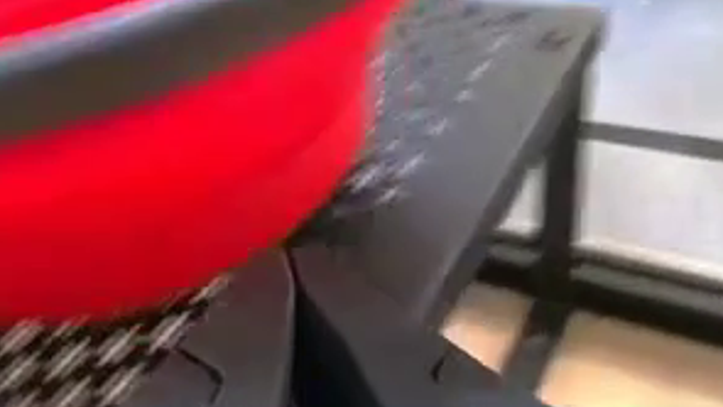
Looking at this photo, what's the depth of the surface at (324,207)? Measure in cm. approximately 19.6 cm
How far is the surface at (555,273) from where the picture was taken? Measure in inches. approximately 13.2 in
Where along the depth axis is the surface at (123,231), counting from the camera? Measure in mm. approximately 141 mm
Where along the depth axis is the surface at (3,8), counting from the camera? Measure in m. approximately 0.241 m
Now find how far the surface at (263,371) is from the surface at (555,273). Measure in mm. approximately 278 mm
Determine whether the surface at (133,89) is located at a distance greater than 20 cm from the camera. nope
